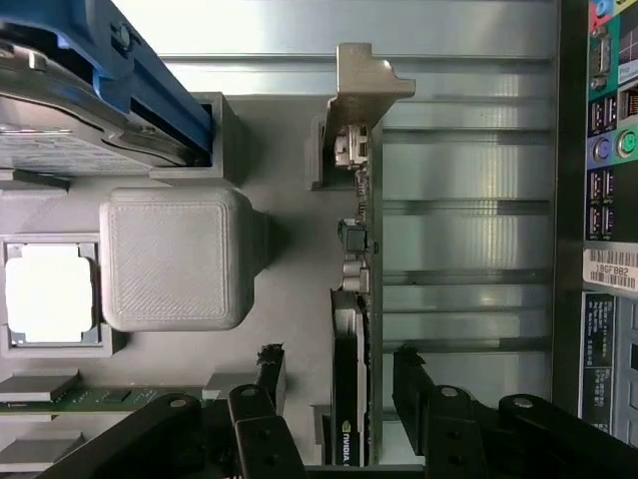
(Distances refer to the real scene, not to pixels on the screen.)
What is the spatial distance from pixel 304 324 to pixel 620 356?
0.170 m

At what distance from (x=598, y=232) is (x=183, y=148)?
0.663ft

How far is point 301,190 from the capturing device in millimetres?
217

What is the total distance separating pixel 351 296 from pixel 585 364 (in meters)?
0.152

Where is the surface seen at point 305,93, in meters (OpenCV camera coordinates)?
(-0.007, -0.081, 0.220)

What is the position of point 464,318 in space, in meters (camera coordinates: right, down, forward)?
(0.083, 0.045, 0.226)

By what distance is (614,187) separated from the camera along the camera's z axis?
0.187 m

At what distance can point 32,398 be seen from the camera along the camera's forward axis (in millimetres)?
191

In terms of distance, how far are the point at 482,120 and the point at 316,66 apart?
97 mm

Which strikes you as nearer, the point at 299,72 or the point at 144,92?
the point at 144,92

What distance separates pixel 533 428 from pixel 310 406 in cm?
15.2

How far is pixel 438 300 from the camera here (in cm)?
22.5

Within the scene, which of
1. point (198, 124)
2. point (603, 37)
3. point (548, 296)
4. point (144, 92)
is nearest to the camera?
point (144, 92)

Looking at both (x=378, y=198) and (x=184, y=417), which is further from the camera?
(x=378, y=198)

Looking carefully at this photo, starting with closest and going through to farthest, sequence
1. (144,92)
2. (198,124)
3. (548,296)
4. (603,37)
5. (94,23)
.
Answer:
(94,23), (144,92), (198,124), (603,37), (548,296)

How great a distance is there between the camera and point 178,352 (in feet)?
0.713

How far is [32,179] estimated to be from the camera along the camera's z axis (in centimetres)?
18.7

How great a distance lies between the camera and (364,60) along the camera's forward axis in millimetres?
95

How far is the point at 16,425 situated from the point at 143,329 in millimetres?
210

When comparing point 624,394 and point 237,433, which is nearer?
point 237,433

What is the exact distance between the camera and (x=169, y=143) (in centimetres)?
14.3

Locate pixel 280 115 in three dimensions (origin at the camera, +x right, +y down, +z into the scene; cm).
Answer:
(-2.1, -6.8, 21.6)

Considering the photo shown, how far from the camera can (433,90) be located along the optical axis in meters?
0.220
